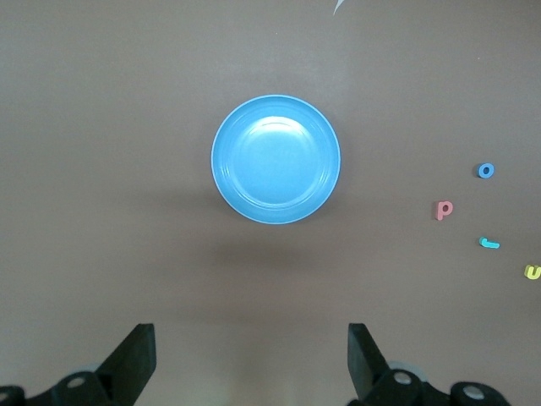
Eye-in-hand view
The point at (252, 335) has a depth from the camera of 591 millimeters.
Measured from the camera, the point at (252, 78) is 496 millimeters away.
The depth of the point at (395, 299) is 581 millimeters.
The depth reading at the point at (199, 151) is 518 millimeters.
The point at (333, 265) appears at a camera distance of 564 millimeters.
